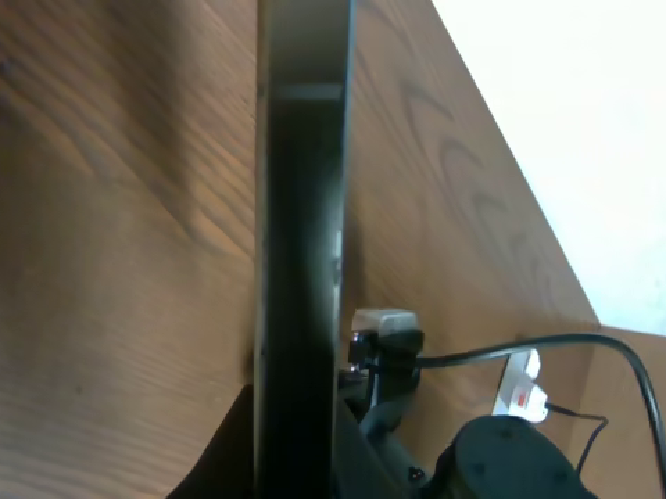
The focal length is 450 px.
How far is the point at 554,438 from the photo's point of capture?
91.8cm

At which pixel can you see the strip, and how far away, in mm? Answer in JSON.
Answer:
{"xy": [522, 392], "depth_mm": 675}

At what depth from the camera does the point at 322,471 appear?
0.202ft

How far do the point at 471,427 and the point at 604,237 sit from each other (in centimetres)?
66.6

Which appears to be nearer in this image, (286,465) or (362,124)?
(286,465)

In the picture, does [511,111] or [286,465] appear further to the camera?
[511,111]

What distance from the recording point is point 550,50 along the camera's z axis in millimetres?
477

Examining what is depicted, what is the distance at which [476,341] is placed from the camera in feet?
2.088

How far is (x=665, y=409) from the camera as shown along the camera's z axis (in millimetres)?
947

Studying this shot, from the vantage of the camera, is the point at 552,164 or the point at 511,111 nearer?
the point at 511,111

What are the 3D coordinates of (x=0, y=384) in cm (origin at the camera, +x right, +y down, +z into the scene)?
(-18.2, 7.4, 22.9)

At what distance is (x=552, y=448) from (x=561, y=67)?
41.5 centimetres

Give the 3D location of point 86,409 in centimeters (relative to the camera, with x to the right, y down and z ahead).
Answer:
(-15.2, 9.9, 26.4)

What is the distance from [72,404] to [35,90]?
0.182 m

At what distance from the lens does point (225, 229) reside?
0.324m

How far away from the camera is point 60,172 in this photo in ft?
0.789

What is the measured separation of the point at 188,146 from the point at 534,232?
0.610 meters

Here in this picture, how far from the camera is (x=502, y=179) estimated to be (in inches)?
25.19

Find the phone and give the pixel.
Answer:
[301,208]
